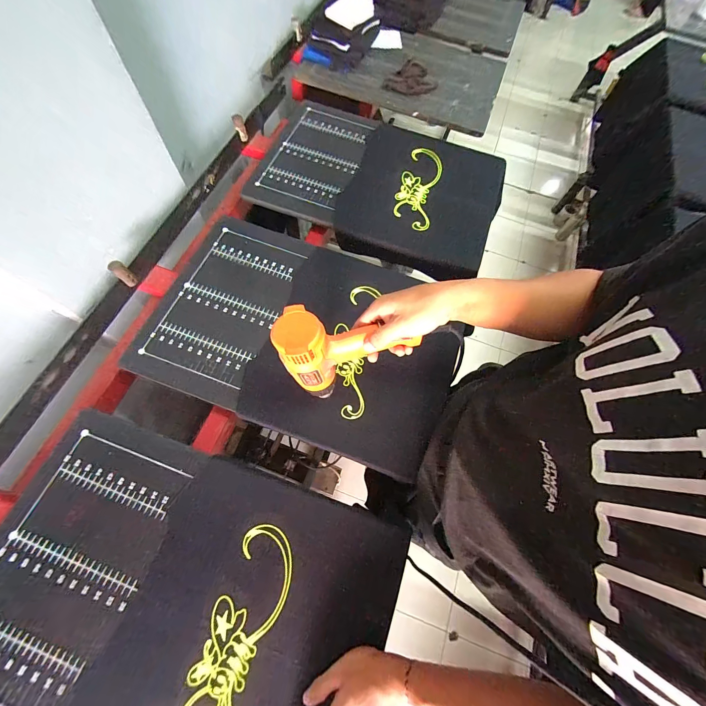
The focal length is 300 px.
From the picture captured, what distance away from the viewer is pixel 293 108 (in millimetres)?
913

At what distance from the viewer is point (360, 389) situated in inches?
22.53

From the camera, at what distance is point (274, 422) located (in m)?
0.540

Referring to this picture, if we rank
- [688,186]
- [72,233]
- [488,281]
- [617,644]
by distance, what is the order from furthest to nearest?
[688,186]
[72,233]
[488,281]
[617,644]

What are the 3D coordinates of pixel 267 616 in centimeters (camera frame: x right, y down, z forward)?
(-12.3, 38.3, 43.8)

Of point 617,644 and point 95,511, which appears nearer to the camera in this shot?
point 617,644

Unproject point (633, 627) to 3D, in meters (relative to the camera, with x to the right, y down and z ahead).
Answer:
(0.166, 0.162, 0.179)

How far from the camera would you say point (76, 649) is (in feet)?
1.364

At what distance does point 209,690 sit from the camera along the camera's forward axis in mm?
406

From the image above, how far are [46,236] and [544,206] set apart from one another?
2634mm

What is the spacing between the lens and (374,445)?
54.0 centimetres

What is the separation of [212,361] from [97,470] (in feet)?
0.807

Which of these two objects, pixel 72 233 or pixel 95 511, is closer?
pixel 95 511

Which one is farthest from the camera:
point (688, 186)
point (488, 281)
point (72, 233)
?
point (688, 186)

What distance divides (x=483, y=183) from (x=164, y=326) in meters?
0.849

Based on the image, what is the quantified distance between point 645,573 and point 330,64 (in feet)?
4.256

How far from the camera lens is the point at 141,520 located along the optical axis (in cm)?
46.9

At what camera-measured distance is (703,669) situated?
0.148m

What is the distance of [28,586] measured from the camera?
1.426 feet

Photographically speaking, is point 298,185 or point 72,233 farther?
point 298,185

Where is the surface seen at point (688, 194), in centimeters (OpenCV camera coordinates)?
(118.1, -55.8, 106.3)

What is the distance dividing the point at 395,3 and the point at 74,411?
205.5 cm
